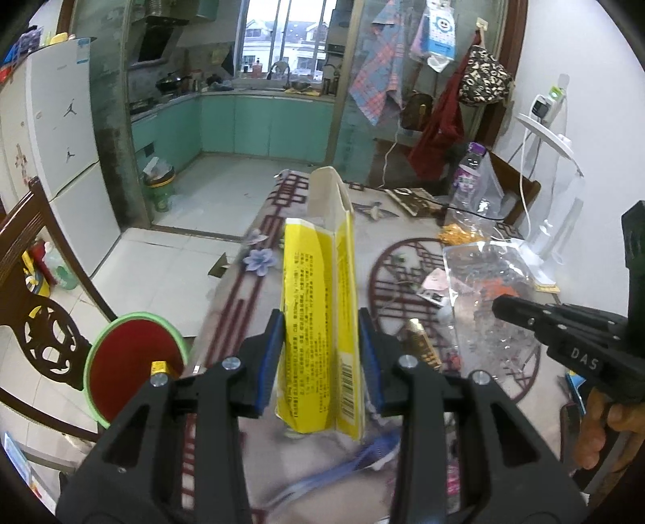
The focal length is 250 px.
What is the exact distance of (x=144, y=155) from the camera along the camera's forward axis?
4.863 ft

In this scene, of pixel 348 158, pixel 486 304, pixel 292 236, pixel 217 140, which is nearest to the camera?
pixel 292 236

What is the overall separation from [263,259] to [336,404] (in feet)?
1.168

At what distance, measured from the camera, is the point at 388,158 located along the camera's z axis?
1114 mm

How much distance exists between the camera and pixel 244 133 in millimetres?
2366

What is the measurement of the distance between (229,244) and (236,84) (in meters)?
2.093

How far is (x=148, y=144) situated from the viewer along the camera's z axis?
1.474 m

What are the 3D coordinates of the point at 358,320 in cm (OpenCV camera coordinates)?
(1.7, 3.1, 10.9)

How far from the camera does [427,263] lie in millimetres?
506

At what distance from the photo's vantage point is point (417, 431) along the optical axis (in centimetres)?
4.8

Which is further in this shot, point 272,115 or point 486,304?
point 272,115

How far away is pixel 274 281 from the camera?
1.339 ft

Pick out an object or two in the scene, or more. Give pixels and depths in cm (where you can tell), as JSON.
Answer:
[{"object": "tall yellow carton", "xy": [320, 306], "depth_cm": 11.9}, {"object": "dark wooden chair", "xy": [16, 290]}]

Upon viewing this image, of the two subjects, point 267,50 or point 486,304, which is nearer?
point 486,304

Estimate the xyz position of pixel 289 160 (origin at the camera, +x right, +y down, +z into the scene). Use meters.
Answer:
(-0.350, -1.010, 2.575)

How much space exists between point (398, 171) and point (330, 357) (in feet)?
3.911

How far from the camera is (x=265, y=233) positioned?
1.620ft

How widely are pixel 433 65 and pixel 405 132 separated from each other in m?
0.371
